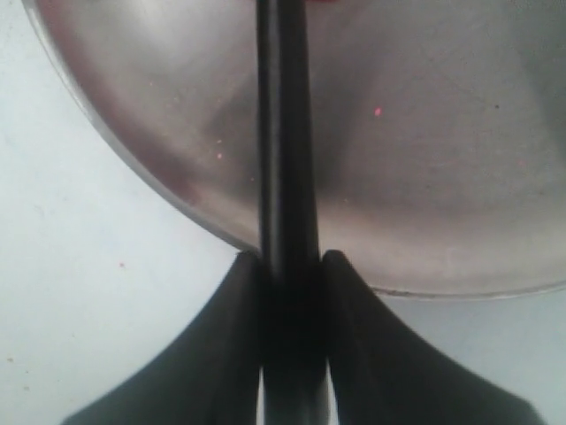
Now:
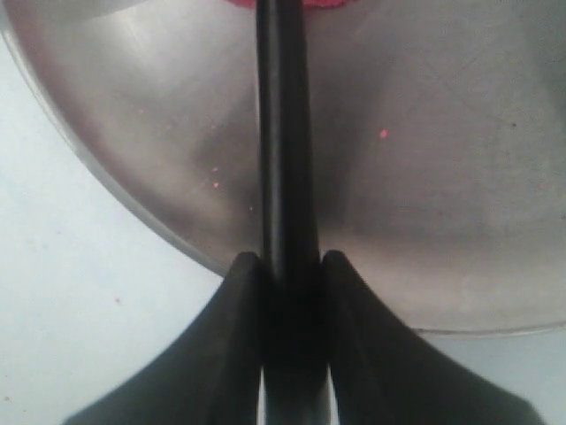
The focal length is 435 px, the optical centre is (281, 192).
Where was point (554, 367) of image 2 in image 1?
[530, 335]
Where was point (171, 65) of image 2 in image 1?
[181, 42]
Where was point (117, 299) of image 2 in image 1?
[122, 265]
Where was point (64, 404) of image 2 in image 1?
[67, 365]
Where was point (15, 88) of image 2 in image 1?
[31, 60]
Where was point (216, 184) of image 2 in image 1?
[219, 155]
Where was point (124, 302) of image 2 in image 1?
[129, 267]
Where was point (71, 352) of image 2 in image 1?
[76, 315]
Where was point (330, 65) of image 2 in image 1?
[330, 46]
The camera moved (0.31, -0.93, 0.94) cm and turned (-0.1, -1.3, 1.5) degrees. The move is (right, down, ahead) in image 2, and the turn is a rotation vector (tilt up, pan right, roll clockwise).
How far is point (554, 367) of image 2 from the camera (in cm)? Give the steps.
In image 1: (530, 335)
Lens distortion: small
Corrected for the turn = (530, 335) rotated by (0.1, 1.3, -1.5) degrees = (547, 329)
Disparity in y = 329 − 367 = -38 px
Pixels from centre = 329 − 192 = 137 px
Depth = (focal length × move down − pixels from centre × move ahead) ÷ disparity = (435 × (-0.93) − 137 × 0.94) ÷ (-38) = (-404.55 − 128.78) ÷ (-38) = -533.33 ÷ (-38) = 14.0 cm
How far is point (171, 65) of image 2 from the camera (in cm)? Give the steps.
In image 1: (181, 42)
Lens distortion: small
Corrected for the turn = (181, 42) rotated by (0.1, 1.3, -1.5) degrees = (187, 44)
Disparity in y = 44 − 65 = -21 px
Pixels from centre = 44 − 192 = -148 px
Depth = (focal length × move down − pixels from centre × move ahead) ÷ disparity = (435 × (-0.93) − (-148) × 0.94) ÷ (-21) = (-404.55 − (-139.12)) ÷ (-21) = -265.43 ÷ (-21) = 12.6 cm
